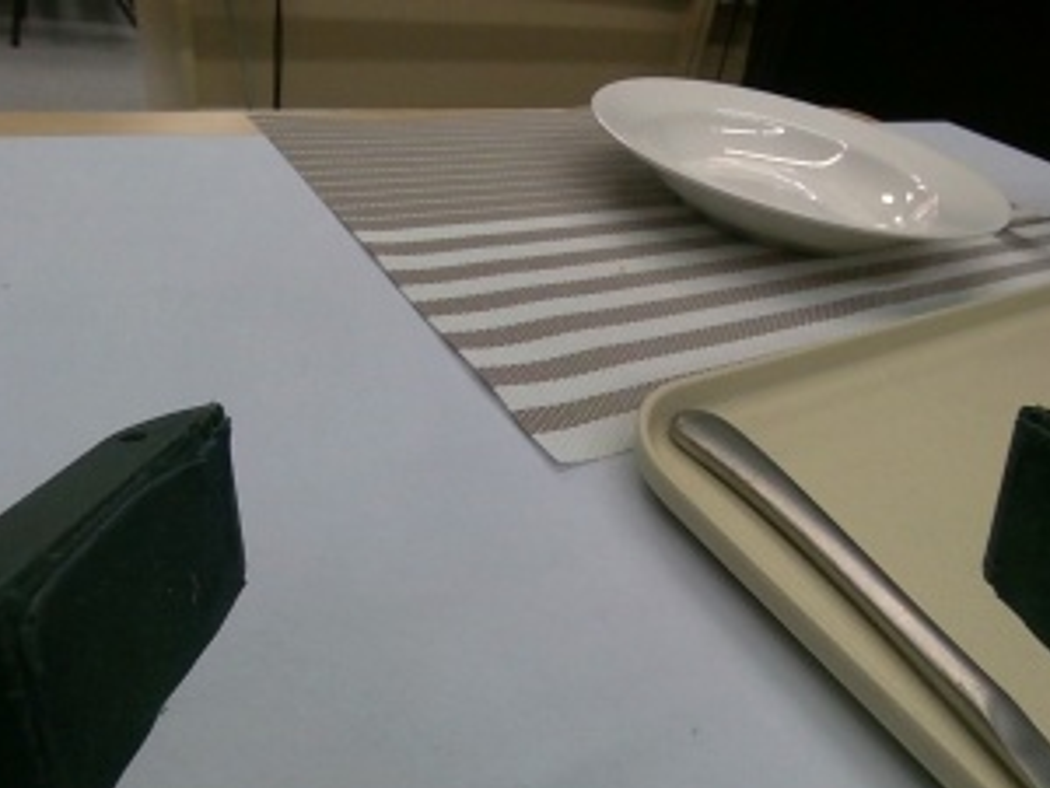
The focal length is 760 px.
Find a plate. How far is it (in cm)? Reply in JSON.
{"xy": [785, 166], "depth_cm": 44.5}
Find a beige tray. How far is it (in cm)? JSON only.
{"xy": [880, 411], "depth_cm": 25.6}
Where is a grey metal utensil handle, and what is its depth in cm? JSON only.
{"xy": [708, 439], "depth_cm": 21.6}
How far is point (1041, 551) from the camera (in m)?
0.087
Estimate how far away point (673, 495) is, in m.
0.193
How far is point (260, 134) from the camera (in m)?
0.375
